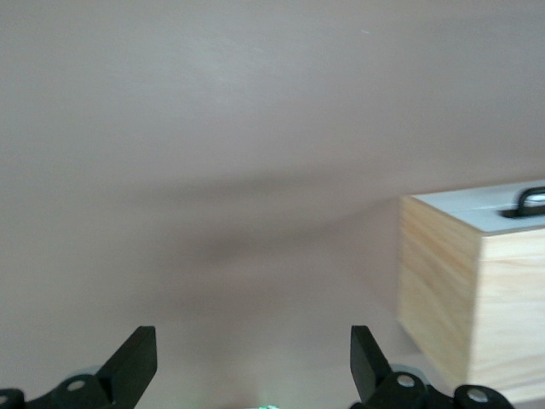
gripper line-up move for the handle at (530, 201) (m; count right and up as positive)	0.34, 0.05
fingertip approach offset of the handle at (530, 201) (m)	0.26
